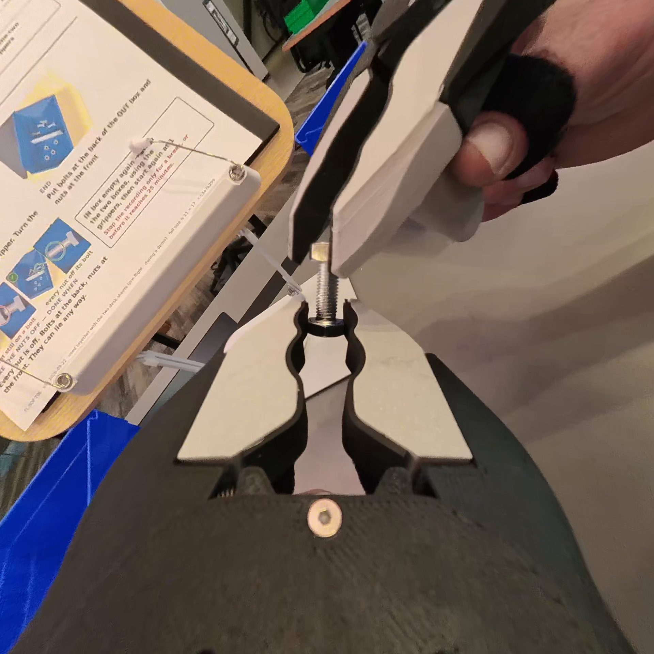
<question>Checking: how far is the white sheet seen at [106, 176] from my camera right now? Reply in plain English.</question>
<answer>The camera depth at the white sheet seen at [106, 176] is 21.4 centimetres.</answer>
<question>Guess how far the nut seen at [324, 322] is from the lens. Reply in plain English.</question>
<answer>Judging by eye, the nut seen at [324, 322] is 12.0 centimetres from the camera.</answer>
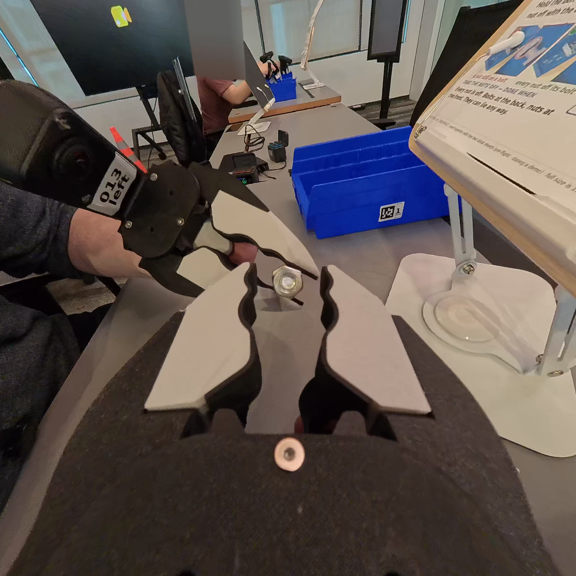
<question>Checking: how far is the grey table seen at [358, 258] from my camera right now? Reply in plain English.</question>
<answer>The camera depth at the grey table seen at [358, 258] is 38.6 centimetres.</answer>
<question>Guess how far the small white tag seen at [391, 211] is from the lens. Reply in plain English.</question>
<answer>Judging by eye, the small white tag seen at [391, 211] is 41.1 centimetres from the camera.</answer>
